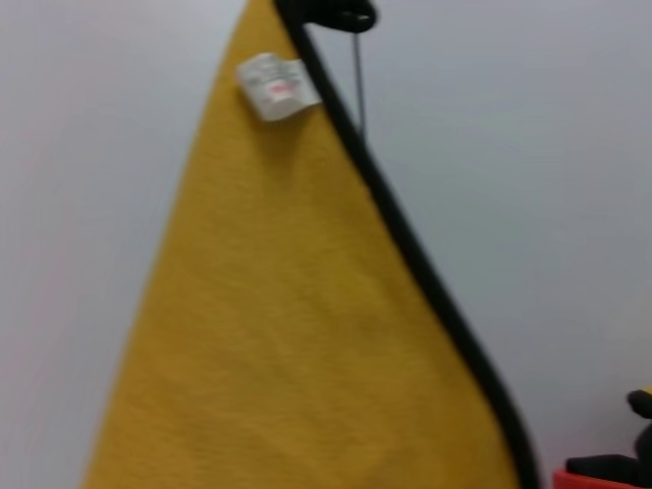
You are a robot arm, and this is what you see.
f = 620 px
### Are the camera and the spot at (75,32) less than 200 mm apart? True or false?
False.

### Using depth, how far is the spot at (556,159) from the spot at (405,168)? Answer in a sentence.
The actual distance between the spot at (556,159) and the spot at (405,168) is close to 118 mm.

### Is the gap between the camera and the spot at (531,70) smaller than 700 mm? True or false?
True.

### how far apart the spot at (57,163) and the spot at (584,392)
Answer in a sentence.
The straight-line distance between the spot at (57,163) and the spot at (584,392) is 409 mm.

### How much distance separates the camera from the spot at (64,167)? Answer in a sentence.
In this image, the depth of the spot at (64,167) is roughly 427 mm.

